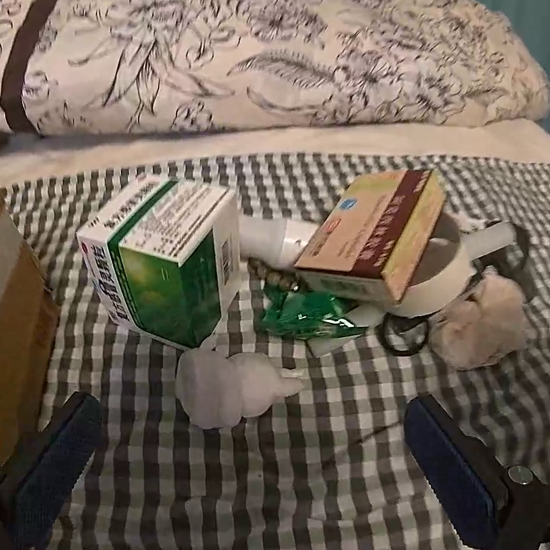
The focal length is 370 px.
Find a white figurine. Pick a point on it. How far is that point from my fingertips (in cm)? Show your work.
Where the fingertips would meet: at (251, 388), depth ≈ 13.1 cm
White figurine: at (231, 385), depth ≈ 20.4 cm
Ahead = object depth − fingertip depth = 20.4 − 13.1 = 7.3 cm
Right of the fingertips ≈ -1.2 cm
Down from the fingertips ≈ 1.8 cm
Distance = √(ahead² + right² + down²) = √(7.3² + (-1.2)² + 1.8²) = 7.6 cm
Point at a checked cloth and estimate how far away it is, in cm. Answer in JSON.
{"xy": [267, 509], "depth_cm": 18.4}
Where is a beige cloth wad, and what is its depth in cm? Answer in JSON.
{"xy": [482, 324], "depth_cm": 23.9}
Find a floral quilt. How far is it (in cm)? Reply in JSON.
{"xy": [267, 43], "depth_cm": 38.2}
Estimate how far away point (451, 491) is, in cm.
7.5
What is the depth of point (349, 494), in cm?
18.9
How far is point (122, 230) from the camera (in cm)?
20.4
